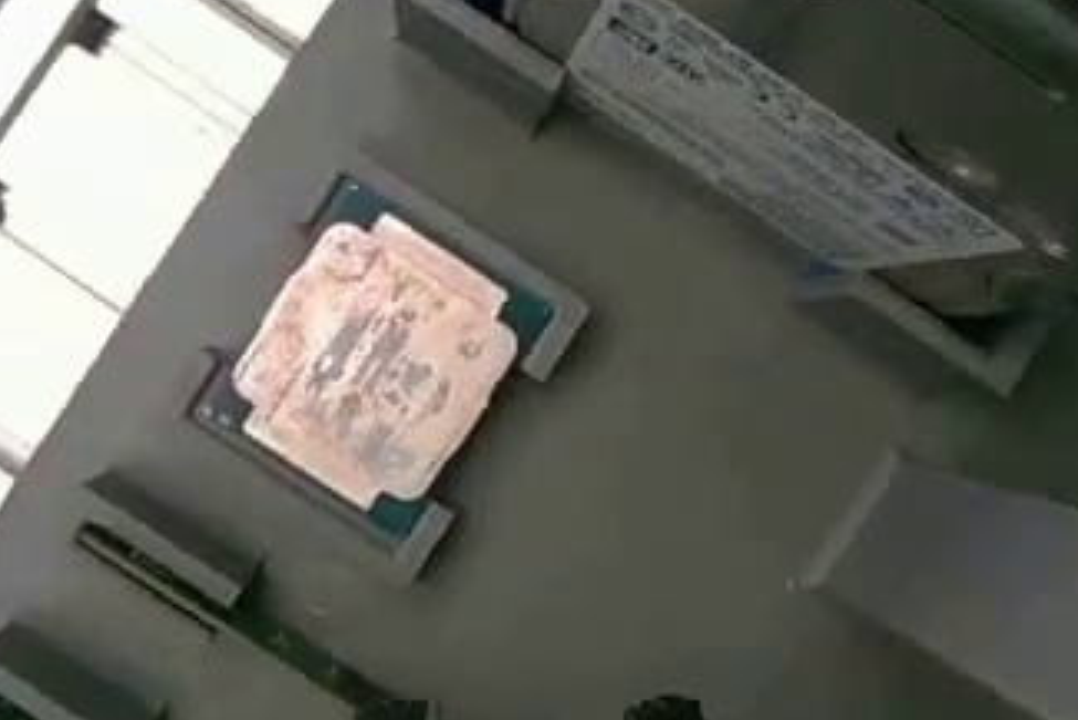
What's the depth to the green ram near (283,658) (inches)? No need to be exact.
It's about 9 inches away.
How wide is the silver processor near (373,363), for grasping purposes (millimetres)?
Around 43 millimetres, I'd say.
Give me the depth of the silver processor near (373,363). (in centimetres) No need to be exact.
The depth is 24 centimetres.
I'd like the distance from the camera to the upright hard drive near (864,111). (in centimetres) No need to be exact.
Around 15 centimetres.
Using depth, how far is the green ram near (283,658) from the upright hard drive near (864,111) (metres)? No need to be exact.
Just about 0.14 metres.
